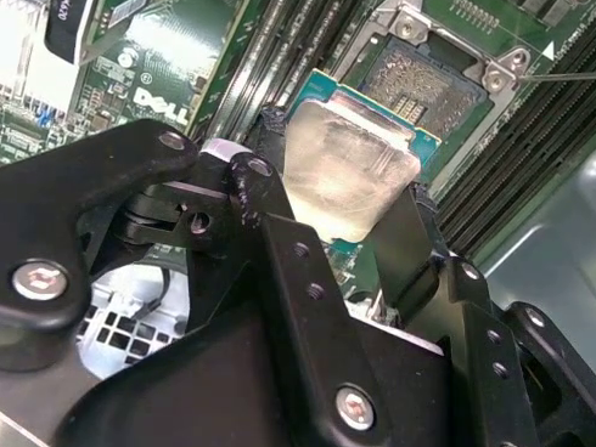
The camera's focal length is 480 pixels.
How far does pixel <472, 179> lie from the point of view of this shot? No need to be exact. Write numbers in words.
twenty-three centimetres
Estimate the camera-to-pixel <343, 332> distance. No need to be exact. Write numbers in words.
seven centimetres
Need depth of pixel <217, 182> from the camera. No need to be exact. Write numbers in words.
eleven centimetres
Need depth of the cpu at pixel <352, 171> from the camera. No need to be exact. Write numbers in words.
fourteen centimetres
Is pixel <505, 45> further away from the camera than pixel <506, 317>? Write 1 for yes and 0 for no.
1
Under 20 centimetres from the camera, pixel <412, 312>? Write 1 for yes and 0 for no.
1
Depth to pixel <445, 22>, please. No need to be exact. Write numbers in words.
nineteen centimetres
